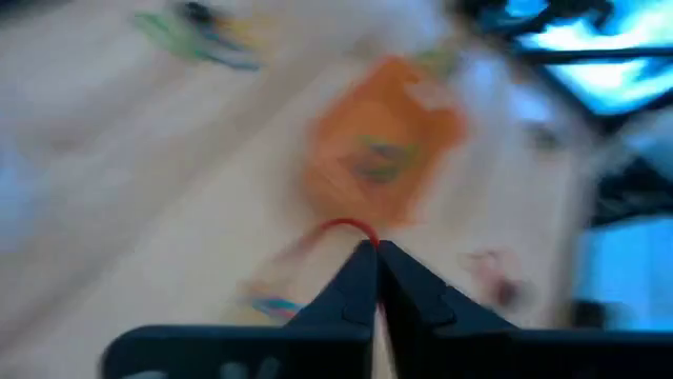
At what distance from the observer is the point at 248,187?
35.1 cm

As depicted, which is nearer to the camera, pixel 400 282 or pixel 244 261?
pixel 400 282

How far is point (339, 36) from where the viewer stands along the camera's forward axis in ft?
1.575

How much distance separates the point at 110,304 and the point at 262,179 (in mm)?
171

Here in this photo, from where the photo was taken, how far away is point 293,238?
35.1 centimetres

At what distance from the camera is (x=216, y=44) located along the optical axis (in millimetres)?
396

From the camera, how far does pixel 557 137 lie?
607 mm

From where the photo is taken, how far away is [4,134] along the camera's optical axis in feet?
0.933

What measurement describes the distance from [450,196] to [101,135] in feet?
1.313

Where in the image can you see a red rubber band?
[363,225]

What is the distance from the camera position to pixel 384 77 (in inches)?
17.83

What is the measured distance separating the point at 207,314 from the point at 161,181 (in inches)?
5.13

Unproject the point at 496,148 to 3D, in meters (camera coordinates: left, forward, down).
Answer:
(-0.245, 0.528, -0.069)

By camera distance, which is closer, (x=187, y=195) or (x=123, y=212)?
(x=123, y=212)

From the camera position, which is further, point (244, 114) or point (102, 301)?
point (244, 114)

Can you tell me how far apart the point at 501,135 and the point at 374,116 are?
0.233 metres

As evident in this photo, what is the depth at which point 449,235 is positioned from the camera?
432 millimetres

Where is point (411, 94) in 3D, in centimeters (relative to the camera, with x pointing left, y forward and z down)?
(-9.7, 45.7, -13.3)
